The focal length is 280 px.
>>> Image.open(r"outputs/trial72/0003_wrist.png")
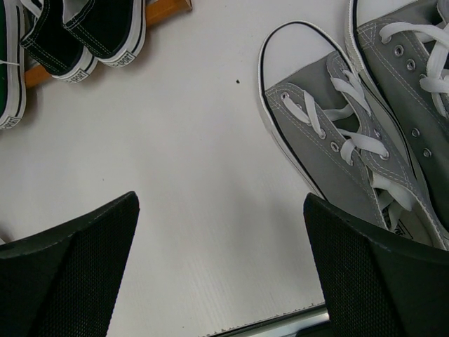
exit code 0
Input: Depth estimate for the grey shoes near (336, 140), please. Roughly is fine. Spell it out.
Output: Twenty-one centimetres
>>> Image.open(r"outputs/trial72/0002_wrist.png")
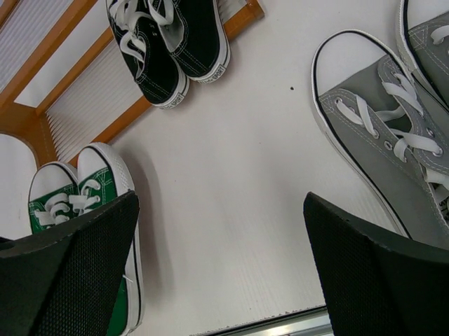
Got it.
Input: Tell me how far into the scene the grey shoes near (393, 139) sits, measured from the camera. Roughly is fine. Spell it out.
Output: Twenty-two centimetres
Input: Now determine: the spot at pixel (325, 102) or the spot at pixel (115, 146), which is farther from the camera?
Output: The spot at pixel (115, 146)
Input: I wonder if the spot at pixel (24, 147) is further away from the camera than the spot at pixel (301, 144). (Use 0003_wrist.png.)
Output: Yes
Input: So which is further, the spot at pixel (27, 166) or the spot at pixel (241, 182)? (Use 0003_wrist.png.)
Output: The spot at pixel (27, 166)
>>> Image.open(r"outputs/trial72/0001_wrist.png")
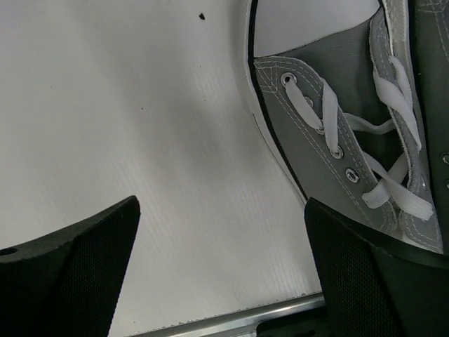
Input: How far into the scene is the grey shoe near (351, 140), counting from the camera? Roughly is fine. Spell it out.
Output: Fourteen centimetres
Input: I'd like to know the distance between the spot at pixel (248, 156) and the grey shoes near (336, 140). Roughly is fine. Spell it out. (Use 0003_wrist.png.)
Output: Ten centimetres
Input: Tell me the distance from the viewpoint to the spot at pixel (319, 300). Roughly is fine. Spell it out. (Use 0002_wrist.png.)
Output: Thirty centimetres
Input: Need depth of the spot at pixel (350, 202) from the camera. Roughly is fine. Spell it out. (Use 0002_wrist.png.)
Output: Twenty-nine centimetres
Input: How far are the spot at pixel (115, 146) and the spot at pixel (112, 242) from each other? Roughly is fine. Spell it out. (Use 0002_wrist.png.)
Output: Thirty-nine centimetres
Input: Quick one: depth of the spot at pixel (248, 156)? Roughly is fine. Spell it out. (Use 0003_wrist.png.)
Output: Twenty-nine centimetres
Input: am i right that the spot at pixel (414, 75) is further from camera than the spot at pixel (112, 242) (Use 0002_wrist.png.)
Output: Yes
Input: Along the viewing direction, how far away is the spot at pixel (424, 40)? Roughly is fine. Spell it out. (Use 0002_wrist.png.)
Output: Twenty-three centimetres
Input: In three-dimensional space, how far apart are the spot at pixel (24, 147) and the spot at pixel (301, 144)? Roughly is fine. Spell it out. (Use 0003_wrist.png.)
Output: Thirty-nine centimetres
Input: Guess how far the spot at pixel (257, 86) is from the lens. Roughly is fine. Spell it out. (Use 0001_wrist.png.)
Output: Seventeen centimetres
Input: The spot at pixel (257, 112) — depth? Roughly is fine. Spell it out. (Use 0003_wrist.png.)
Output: Twenty-nine centimetres
